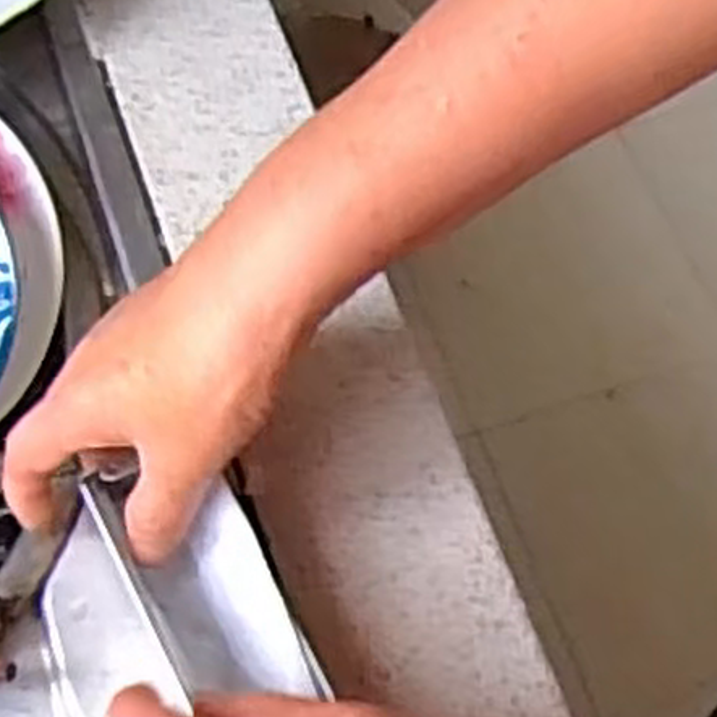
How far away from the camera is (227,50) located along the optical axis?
55.6cm

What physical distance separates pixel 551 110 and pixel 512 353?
955 millimetres

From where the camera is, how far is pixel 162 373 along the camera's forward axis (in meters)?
0.374

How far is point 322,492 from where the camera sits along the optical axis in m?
0.475

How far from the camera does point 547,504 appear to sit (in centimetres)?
125.1

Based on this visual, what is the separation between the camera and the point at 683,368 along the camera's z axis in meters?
1.297

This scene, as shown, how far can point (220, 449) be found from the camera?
38.4 cm

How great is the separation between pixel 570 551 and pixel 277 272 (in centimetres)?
93.5

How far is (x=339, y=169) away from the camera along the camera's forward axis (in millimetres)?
342

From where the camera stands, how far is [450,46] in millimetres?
332

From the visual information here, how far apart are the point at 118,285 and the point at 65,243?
28 mm

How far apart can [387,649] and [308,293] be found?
0.157 metres

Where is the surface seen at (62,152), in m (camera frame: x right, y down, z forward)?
(-0.129, -0.090, 0.548)

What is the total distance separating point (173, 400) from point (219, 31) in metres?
0.244

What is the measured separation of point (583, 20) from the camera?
0.321 metres

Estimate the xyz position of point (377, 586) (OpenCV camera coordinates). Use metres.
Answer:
(0.007, 0.081, 0.463)

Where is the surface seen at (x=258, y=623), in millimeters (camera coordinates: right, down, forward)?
(-33, 87, 423)

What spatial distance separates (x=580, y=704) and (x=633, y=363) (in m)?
0.338
